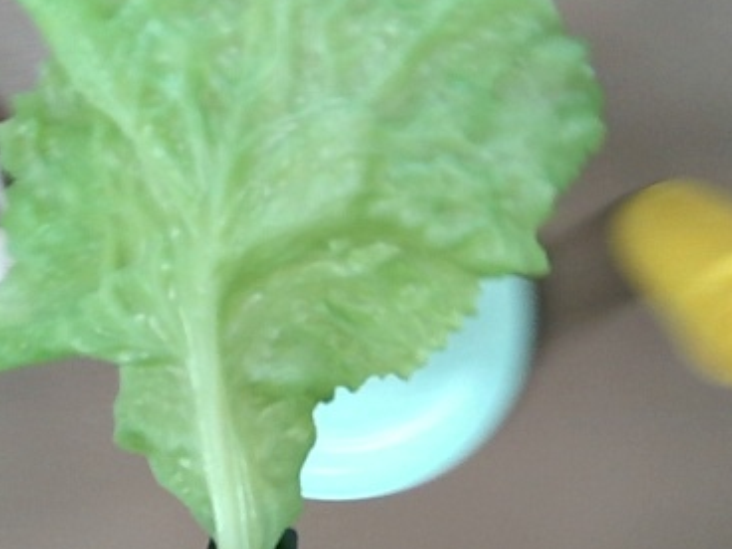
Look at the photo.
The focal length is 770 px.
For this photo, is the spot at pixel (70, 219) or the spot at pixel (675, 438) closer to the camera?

spot at pixel (70, 219)

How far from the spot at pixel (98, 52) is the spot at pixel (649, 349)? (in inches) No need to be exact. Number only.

13

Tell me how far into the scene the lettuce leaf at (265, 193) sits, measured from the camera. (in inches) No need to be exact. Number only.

5

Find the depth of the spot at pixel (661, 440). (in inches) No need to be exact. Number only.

16

